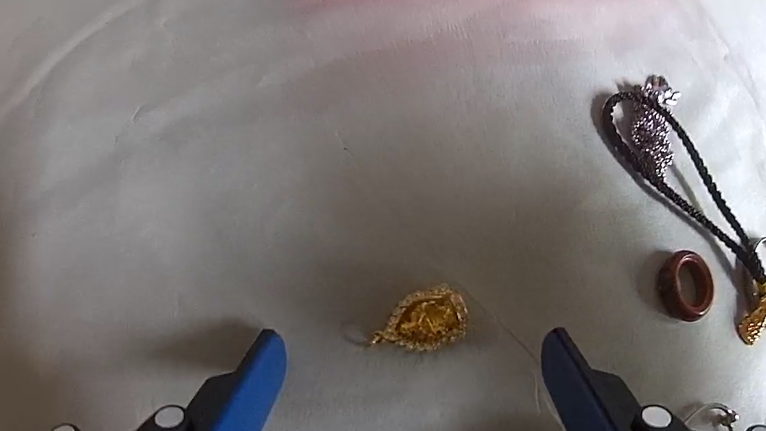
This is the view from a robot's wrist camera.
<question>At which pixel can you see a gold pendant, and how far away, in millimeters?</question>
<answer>(429,319), 123 mm</answer>
